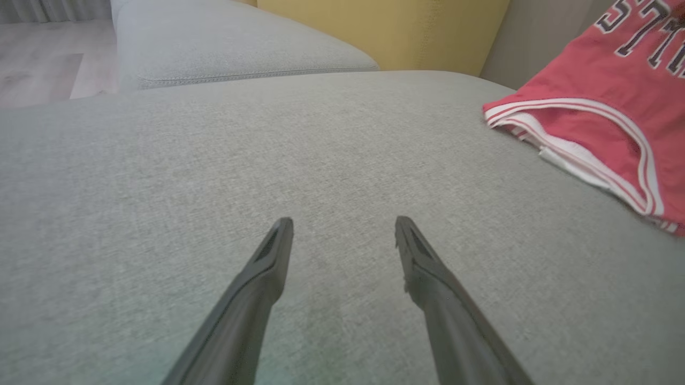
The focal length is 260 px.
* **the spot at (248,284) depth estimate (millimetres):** 74
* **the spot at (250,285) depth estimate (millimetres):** 73
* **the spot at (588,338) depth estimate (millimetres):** 125
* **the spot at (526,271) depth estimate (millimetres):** 144
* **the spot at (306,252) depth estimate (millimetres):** 126
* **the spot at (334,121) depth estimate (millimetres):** 228
